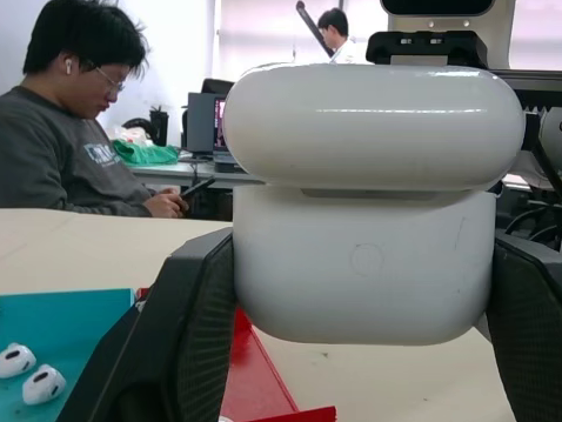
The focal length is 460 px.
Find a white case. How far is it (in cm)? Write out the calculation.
Location: (367, 203)
Edge pixels: (235, 263), (490, 270)
Apparent size = √((490 - 235)² + (270 - 263)²) = 255 px
True size ≈ 4.9 cm
Distance = focal length × true size / apparent size = 460 × 4.9 / 255 = 8.8 cm
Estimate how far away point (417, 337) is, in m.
0.09
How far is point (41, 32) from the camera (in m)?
0.90
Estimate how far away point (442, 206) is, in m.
0.08
